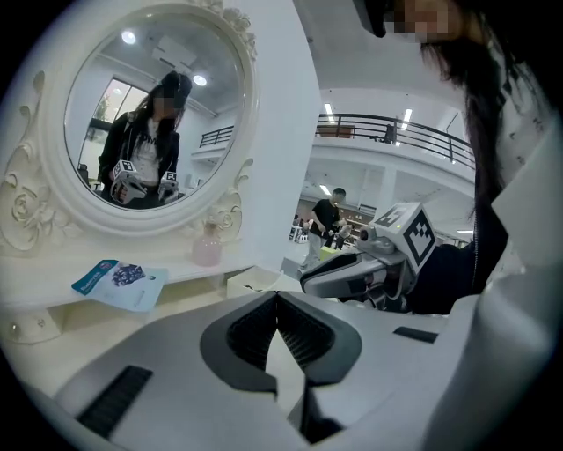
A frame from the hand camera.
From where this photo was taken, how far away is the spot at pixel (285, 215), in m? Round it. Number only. 0.85
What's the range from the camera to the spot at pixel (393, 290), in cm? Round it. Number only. 13
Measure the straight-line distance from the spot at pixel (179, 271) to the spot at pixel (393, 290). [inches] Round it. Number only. 15
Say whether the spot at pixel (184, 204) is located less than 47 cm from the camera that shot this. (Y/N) Y
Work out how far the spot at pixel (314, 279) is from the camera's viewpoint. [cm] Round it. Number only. 16
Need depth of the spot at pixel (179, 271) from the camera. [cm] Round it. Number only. 23
